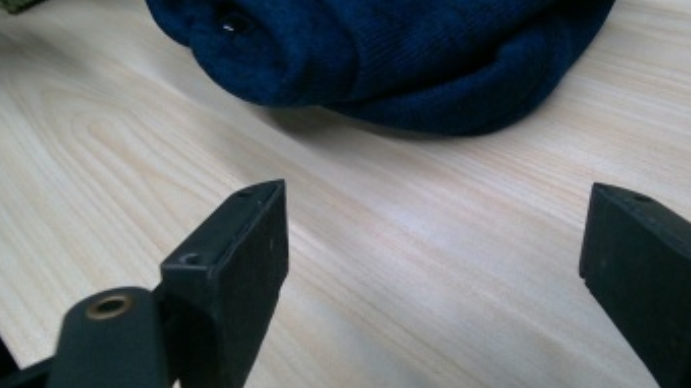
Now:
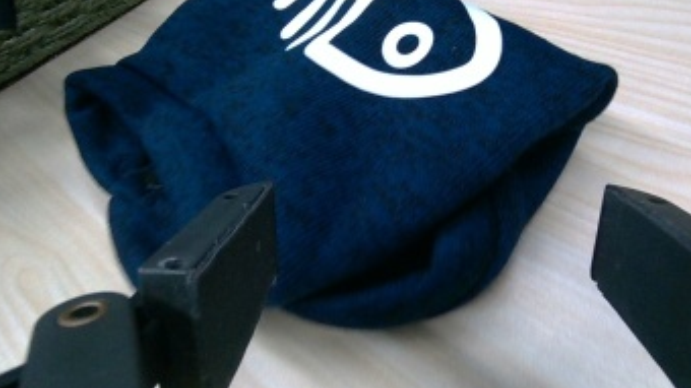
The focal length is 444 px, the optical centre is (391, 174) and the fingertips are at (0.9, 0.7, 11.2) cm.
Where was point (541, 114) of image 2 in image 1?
out of view
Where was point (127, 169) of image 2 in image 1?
[199, 22]
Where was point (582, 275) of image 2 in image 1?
[622, 103]
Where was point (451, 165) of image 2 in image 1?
out of view
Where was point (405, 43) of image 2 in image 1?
out of view
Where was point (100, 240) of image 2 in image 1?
[166, 97]
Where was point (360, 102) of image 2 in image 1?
out of view
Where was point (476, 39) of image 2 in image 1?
out of view
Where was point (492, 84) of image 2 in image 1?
out of view
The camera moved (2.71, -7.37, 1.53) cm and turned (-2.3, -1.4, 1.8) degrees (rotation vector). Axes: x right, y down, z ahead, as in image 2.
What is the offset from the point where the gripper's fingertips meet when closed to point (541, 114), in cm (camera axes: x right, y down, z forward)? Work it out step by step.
Match in image 1: out of view, so can't triangulate
Depth ≈ 14.4 cm
Right of the camera = (x − centre x) × depth / focal length = (541 − 391) × 14.4 / 444 = 4.9 cm
Down from the camera = (y − centre y) × depth / focal length = (114 − 174) × 14.4 / 444 = -1.9 cm
Offset = (right, down, depth) − fingertips = (4.9, -1.9, 14.4) − (0.9, 0.7, 11.2) = (4.0, -2.6, 3.2) cm
Between the fingers? no
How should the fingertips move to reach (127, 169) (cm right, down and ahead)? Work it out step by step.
Match in image 1: (199, 22)
Lens distortion: small
Corrected for the turn = (199, 22) rotated by (2.3, 1.4, -1.8) degrees = (204, 10)
Parallax in y = 10 − 169 = -159 px
Pixels from centre = 10 − 174 = -164 px
Depth = (focal length × move down − pixels from centre × move ahead) / parallax = (444 × (-7.37) − (-164) × 1.53) / (-159) = (-3272.28 − (-250.92)) / (-159) = -3021.36 / (-159) = 19.0 cm
Right of the camera = (x − centre x) × depth / focal length = (127 − 391) × 19.0 / 444 = -11.3 cm
Down from the camera = (y − centre y) × depth / focal length = (169 − 174) × 19.0 / 444 = -0.2 cm
Offset = (right, down, depth) − fingertips = (-11.3, -0.2, 19.0) − (0.9, 0.7, 11.2) = (-12.2, -0.9, 7.8) cm
Between the fingers? no
